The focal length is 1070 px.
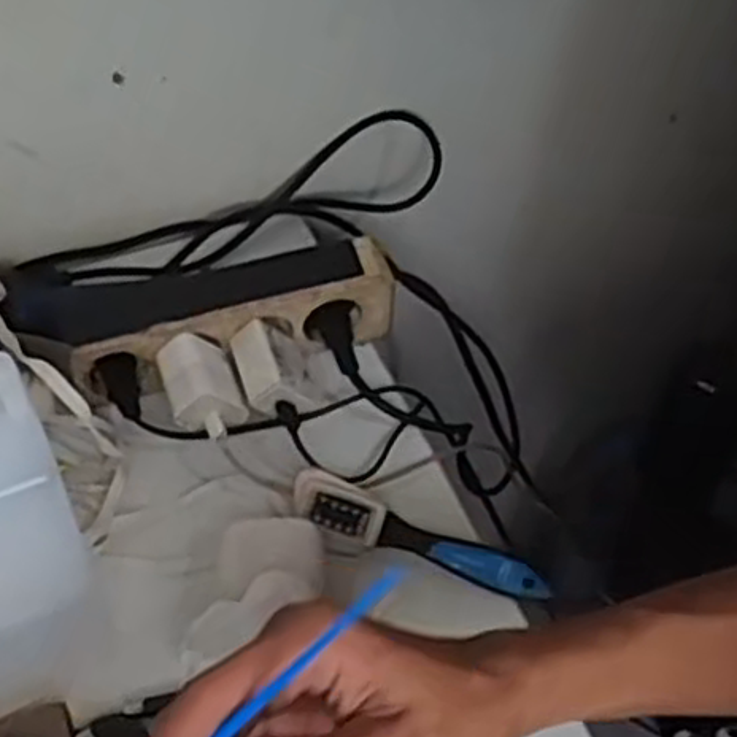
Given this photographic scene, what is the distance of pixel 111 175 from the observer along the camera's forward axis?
2.270 feet

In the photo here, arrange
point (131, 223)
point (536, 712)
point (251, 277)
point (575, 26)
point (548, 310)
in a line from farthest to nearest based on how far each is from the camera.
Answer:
point (548, 310) → point (575, 26) → point (131, 223) → point (251, 277) → point (536, 712)

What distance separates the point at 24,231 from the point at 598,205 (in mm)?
556

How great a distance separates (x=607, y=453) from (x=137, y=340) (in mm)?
713

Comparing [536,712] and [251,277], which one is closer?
[536,712]

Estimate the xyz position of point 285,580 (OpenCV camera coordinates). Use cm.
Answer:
(-4.1, 10.4, 51.7)

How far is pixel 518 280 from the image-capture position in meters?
1.07

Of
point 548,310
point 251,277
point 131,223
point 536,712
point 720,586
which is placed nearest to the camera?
point 536,712

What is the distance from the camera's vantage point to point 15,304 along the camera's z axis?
2.096 feet

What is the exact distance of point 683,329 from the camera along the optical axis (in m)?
1.12

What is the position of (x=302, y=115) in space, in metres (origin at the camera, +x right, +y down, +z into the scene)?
(-0.053, -0.202, 0.855)

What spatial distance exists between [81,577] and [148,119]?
1.053 feet

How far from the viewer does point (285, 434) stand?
60.7cm

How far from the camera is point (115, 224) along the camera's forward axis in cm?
72.1

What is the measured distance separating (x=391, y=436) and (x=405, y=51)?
13.40 inches

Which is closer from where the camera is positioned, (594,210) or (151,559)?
(151,559)

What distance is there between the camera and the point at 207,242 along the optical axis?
0.72 m

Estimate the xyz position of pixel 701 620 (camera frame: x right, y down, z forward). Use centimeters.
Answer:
(13.2, 10.0, 42.4)

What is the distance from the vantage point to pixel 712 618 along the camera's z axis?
1.395 ft

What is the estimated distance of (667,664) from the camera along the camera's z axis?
423 millimetres

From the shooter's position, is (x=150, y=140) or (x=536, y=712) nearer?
(x=536, y=712)

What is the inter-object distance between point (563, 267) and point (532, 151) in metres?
0.15

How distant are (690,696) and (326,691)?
0.521 ft
